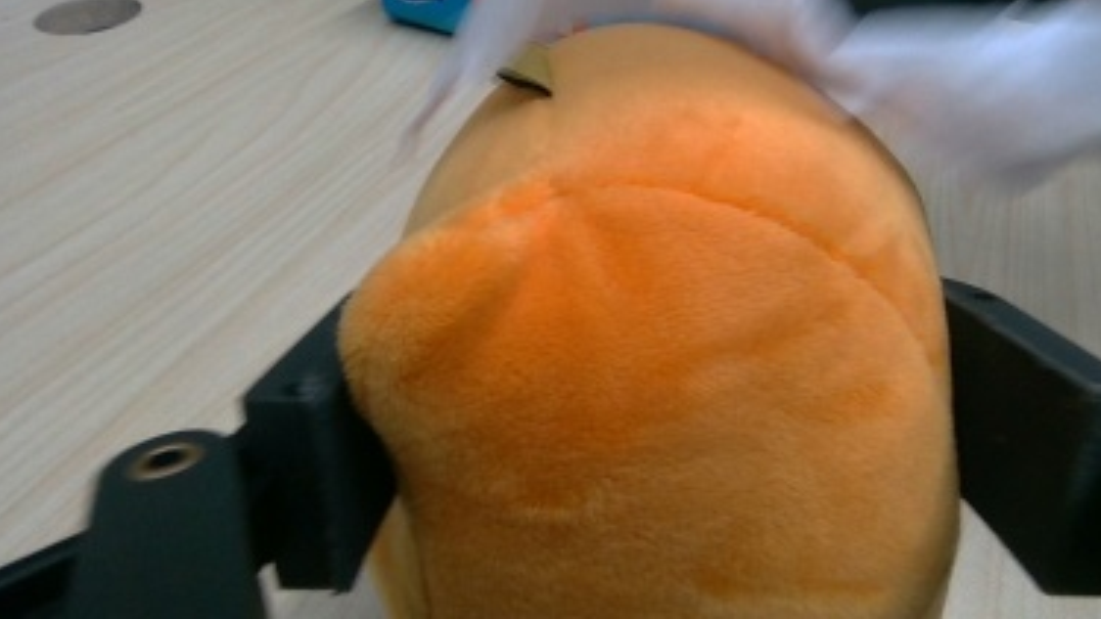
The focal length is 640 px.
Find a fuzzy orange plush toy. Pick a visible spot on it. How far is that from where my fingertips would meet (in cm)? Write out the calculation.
Where the fingertips would meet: pixel (665, 303), depth ≈ 11.2 cm
Fuzzy orange plush toy: pixel (644, 327), depth ≈ 6.1 cm
Ahead = object depth - fingertip depth = 6.1 - 11.2 = -5.1 cm
Right of the fingertips ≈ -0.7 cm
Down from the fingertips ≈ -0.1 cm
Total distance = √(ahead² + right² + down²) = √((-5.1)² + (-0.7)² + (-0.1)²) = 5.1 cm
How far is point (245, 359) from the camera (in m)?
0.191
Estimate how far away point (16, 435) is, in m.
0.171
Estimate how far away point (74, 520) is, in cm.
15.6
